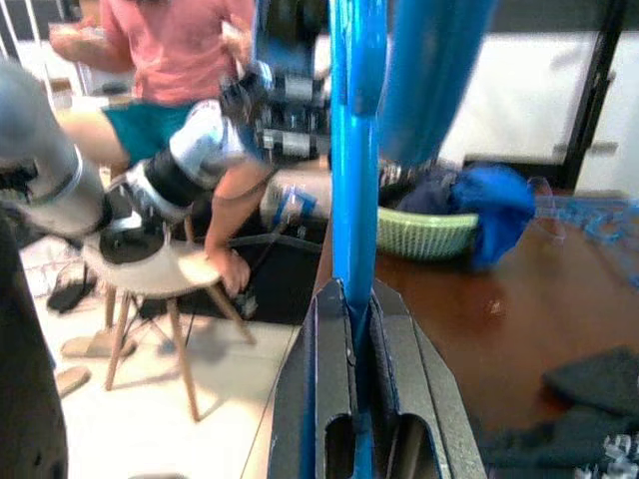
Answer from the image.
Can you tell how far the spot at pixel <138, 361> is from the camera? Use millimeters. Answer in JSON.

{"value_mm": 1397}

the spot at pixel <556, 367> vs the spot at pixel <122, 326>, which is further away
Answer in JSON.

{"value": "spot at pixel <122, 326>"}

closer to camera: the spot at pixel <402, 262> or the spot at pixel <478, 358>? Answer in JSON.

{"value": "spot at pixel <478, 358>"}

Measure the spot at pixel <402, 262> to the spot at pixel <478, 358>, straight line. Use millimeters. Answer in JSON.

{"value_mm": 211}

need distance the spot at pixel <535, 301> to the spot at pixel <122, 326>
Use millimeters. Answer in JSON.

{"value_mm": 1176}

Camera-to-spot at pixel <535, 301> range? Use millimeters. Answer in JSON.

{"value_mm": 497}

depth of the spot at pixel <238, 438>
Use millimeters. Answer in JSON.

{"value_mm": 1107}

